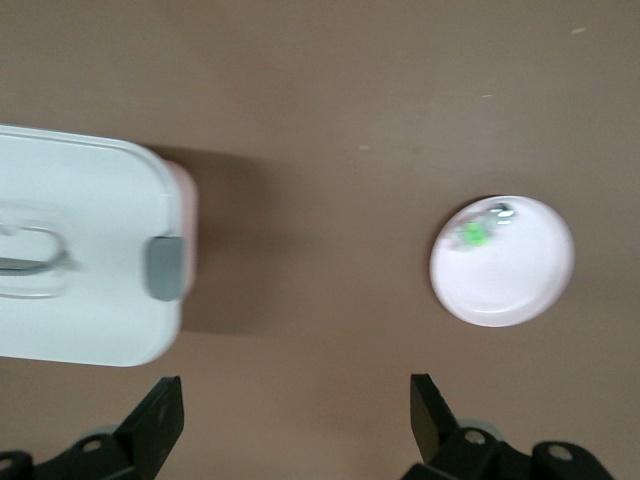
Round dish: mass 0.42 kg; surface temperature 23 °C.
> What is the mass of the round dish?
0.42 kg
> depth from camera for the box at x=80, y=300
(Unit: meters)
0.389 meters
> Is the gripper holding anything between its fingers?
No, it's empty.
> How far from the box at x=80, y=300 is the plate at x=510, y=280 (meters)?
0.533 meters
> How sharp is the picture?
Somewhat soft and slightly blurry.
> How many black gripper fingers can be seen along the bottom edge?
There are two black gripper fingers.
